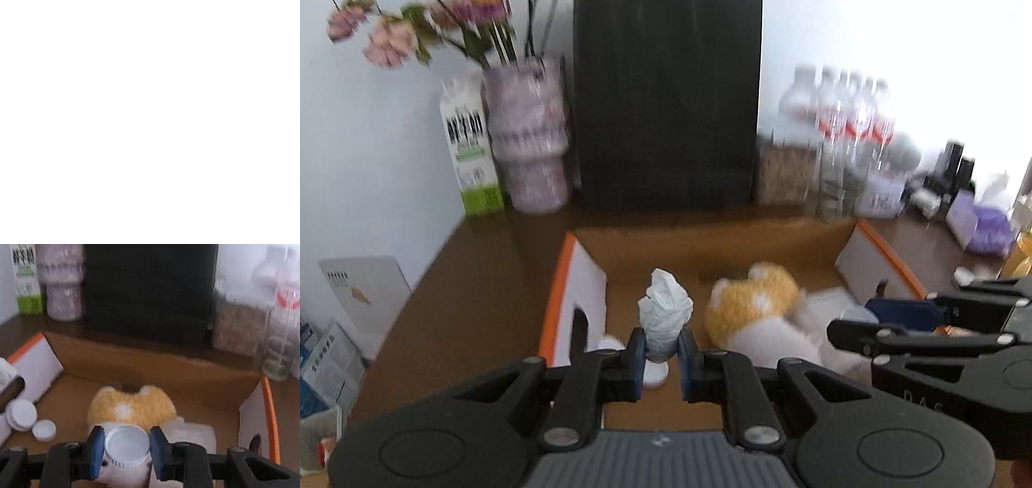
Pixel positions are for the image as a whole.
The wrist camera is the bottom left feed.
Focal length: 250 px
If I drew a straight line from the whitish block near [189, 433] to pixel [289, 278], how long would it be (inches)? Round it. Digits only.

15

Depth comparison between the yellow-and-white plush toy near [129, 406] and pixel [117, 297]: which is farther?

pixel [117, 297]

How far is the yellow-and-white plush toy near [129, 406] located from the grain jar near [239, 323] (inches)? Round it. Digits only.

11

